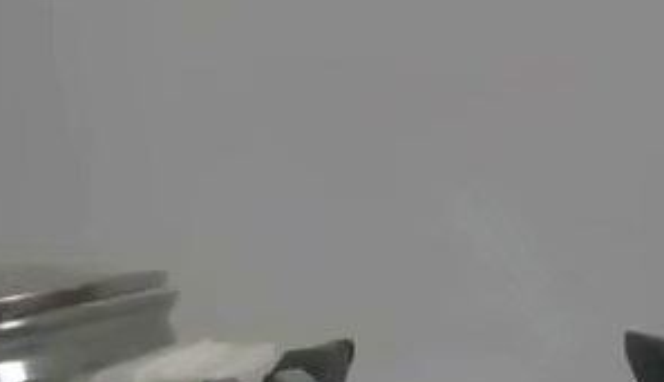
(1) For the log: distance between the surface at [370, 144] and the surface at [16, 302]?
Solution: 46.0 cm
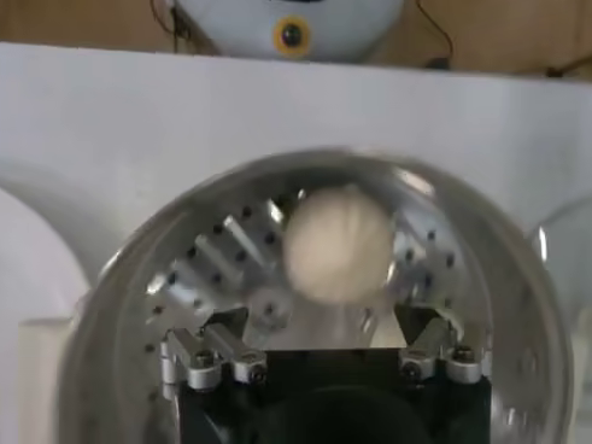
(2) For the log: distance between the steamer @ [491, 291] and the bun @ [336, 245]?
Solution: 12.9 cm
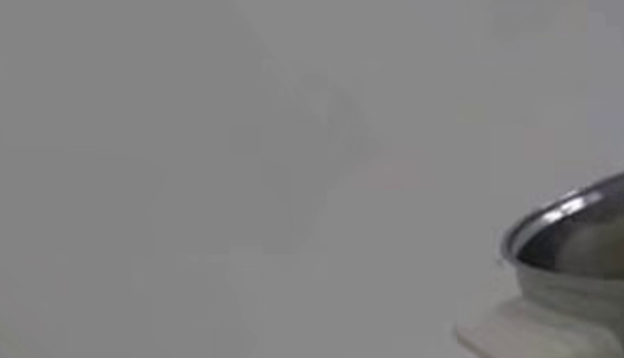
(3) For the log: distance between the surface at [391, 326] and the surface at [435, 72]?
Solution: 25.7 cm
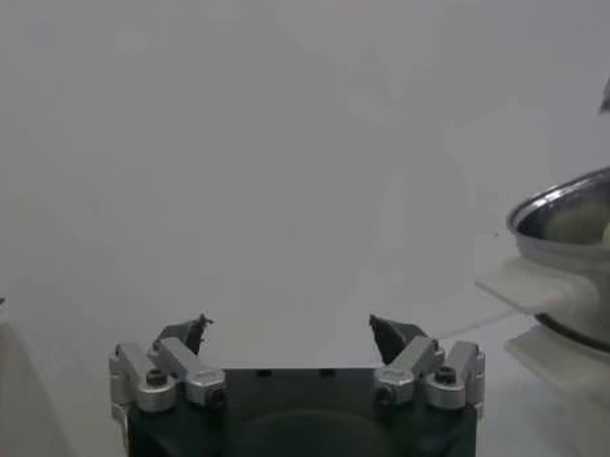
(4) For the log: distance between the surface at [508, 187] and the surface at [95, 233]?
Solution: 63.7 cm
